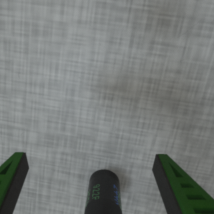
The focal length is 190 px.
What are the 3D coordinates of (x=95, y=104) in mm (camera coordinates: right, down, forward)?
(-18, -4, 295)

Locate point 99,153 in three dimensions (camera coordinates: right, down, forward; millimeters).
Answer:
(-13, 77, 316)

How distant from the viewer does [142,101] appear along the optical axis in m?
0.29

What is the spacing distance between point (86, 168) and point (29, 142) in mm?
108

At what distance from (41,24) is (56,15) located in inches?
1.00

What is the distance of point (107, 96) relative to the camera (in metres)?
0.29

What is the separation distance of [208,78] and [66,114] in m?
0.21

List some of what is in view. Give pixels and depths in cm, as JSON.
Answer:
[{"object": "bottle", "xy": [103, 193], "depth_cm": 26.6}]

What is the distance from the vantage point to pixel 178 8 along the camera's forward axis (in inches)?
10.29

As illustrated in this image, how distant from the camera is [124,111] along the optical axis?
0.30 meters

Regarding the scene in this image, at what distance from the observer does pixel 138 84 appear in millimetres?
287

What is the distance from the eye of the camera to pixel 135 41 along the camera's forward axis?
0.891 feet

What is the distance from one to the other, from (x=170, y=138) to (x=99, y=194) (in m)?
0.14

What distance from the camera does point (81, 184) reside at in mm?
332

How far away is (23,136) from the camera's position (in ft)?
1.02
